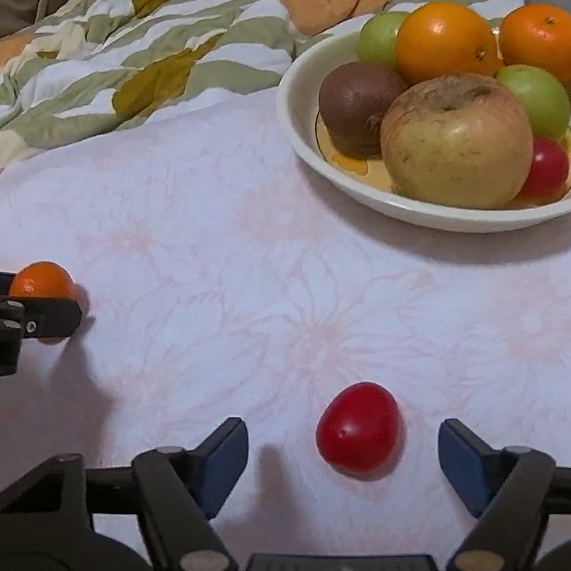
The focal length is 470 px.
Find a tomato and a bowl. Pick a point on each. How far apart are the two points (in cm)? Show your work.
Tomato: pixel (358, 428), depth ≈ 16.5 cm
Bowl: pixel (435, 213), depth ≈ 19.5 cm
Gap in the image plane ≈ 9.0 cm
Depth gap = 19.5 − 16.5 = 3.0 cm
Total distance = √(gap in the image plane² + depth gap²) = √(9.0² + 3.0²) = 9.5 cm
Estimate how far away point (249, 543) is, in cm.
16.6
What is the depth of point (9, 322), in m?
0.140
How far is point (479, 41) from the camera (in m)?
0.209
